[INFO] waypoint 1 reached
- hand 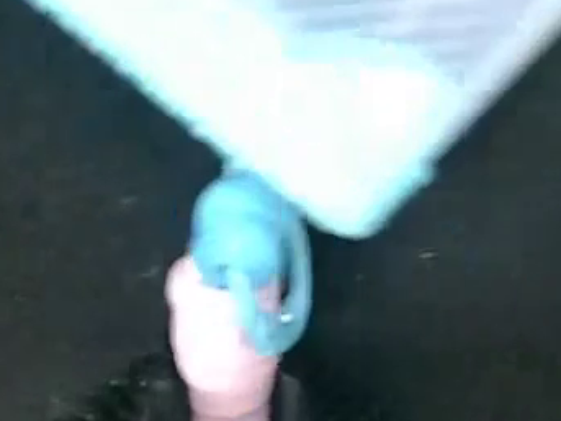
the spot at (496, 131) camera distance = 10.7 cm
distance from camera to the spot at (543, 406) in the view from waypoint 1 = 12.3 cm
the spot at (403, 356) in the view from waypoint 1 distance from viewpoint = 12.0 cm
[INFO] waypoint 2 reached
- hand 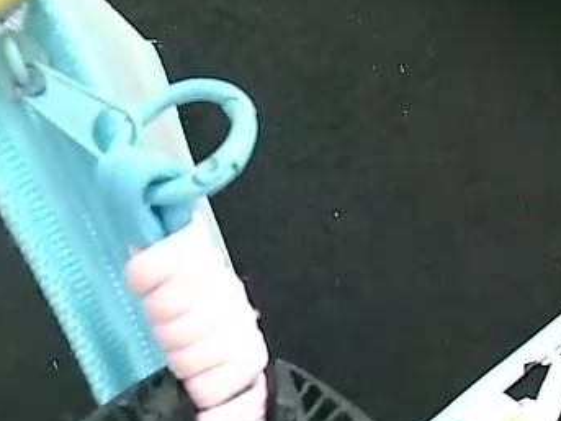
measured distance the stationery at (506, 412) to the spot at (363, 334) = 7.0 cm
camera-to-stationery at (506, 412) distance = 31.9 cm
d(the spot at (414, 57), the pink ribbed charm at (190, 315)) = 29.3 cm
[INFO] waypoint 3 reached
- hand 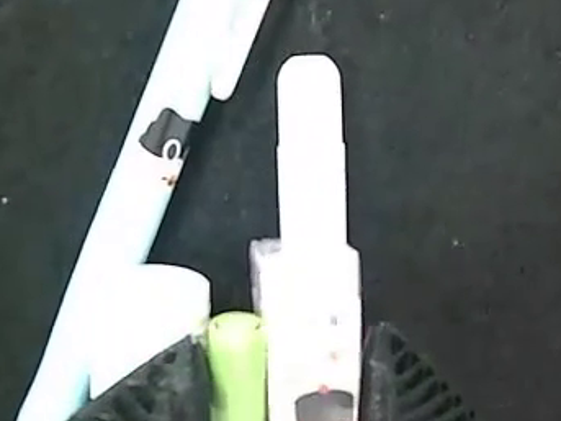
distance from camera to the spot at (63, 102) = 14.0 cm
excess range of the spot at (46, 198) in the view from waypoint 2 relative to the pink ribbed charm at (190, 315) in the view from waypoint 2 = 2.5 cm
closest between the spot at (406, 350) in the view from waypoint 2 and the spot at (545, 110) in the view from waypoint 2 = the spot at (406, 350) in the view from waypoint 2
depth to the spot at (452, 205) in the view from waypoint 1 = 11.1 cm
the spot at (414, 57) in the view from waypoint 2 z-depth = 38.4 cm
